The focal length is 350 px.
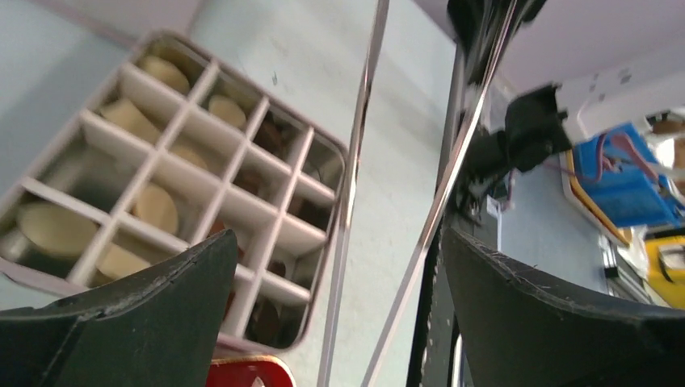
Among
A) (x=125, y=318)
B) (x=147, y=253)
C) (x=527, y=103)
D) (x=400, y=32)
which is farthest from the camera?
(x=400, y=32)

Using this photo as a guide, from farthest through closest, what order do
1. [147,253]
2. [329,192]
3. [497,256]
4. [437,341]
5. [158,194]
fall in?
1. [437,341]
2. [329,192]
3. [158,194]
4. [147,253]
5. [497,256]

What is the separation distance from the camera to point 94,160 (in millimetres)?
239

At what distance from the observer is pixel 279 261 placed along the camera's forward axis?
292 millimetres

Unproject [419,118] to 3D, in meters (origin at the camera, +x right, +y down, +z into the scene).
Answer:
(0.109, -0.111, 0.506)

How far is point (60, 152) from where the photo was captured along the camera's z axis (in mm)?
200

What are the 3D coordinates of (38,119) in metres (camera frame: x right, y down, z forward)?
(-0.206, -0.050, 0.230)

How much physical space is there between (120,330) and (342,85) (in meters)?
0.394

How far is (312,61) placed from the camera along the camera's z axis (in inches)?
16.04

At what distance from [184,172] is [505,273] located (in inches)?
8.10

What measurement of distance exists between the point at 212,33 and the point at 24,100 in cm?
16.5

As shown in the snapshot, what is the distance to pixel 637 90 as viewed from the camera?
14.07 inches

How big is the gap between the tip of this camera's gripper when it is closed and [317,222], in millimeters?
155

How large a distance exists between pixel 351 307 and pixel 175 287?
258mm

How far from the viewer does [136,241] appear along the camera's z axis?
0.685 ft

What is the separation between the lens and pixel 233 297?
0.234m

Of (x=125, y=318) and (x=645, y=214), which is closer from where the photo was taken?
(x=125, y=318)

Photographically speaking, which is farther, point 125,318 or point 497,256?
point 497,256

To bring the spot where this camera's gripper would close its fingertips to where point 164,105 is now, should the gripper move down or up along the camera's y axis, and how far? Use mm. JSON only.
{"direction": "up", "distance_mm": 81}

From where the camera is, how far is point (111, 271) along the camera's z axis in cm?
20.3

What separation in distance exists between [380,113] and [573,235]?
0.523 meters

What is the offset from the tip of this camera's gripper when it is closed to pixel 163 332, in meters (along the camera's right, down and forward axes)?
(-0.043, 0.017, -0.064)

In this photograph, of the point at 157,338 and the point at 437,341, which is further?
the point at 437,341

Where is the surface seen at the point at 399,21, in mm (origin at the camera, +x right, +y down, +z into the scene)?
(89, -283, 563)

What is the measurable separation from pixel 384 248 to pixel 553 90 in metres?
0.292

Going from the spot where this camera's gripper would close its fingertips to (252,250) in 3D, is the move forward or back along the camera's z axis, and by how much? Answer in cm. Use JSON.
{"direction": "forward", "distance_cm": 10.9}

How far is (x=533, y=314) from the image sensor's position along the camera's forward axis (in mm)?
78
